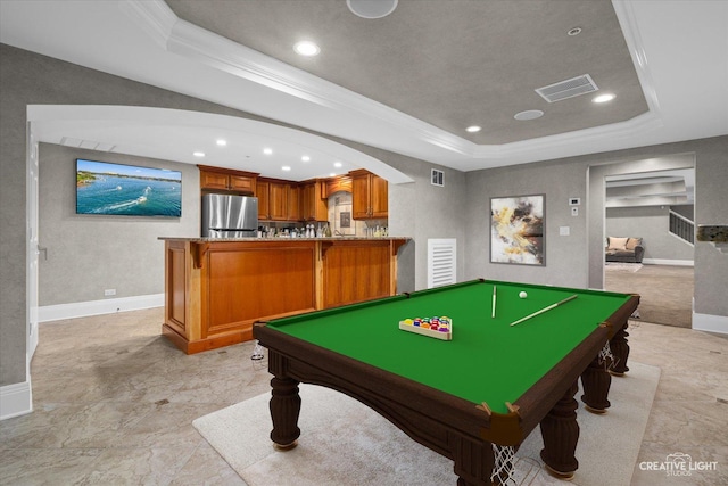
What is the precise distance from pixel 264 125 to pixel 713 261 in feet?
17.9

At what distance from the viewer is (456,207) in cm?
607

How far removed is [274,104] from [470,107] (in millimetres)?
2035

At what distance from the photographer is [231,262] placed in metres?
3.49

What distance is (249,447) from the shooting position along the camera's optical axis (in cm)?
177

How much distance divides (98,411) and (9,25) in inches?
92.5

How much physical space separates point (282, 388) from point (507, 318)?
127 centimetres

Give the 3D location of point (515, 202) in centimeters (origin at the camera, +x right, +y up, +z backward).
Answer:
(255, 69, -567)

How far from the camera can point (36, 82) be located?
7.24ft

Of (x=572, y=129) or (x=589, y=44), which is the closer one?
(x=589, y=44)

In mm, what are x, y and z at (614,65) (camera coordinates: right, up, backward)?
(1996, 1412, -2689)

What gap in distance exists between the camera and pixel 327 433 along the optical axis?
193 centimetres

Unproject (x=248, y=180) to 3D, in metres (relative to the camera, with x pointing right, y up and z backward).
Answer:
(-2.35, 1.28, -6.89)

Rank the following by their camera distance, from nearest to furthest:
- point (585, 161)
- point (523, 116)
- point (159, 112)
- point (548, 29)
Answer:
point (548, 29), point (159, 112), point (523, 116), point (585, 161)

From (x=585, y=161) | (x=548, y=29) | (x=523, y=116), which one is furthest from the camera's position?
(x=585, y=161)

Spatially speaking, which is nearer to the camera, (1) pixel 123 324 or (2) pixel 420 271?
(1) pixel 123 324

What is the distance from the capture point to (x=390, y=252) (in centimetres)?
514

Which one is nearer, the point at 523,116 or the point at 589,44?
the point at 589,44

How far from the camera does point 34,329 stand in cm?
334

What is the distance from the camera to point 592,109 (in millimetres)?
3650

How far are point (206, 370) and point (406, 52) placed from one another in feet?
9.72

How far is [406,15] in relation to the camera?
207 cm

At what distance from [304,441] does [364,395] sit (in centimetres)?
83
